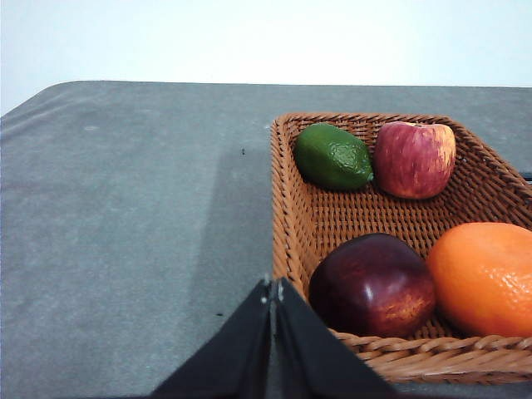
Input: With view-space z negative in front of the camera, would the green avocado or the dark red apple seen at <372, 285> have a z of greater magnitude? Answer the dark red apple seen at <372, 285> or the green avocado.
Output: the green avocado
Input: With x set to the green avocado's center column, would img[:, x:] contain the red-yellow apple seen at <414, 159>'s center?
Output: yes
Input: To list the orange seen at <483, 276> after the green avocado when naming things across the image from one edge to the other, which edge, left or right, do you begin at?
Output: left
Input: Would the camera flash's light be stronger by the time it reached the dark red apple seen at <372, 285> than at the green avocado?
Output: yes
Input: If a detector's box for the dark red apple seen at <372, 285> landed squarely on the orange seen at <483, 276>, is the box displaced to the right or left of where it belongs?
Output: right
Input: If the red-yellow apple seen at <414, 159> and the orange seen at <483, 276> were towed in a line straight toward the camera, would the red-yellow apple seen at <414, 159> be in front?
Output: no
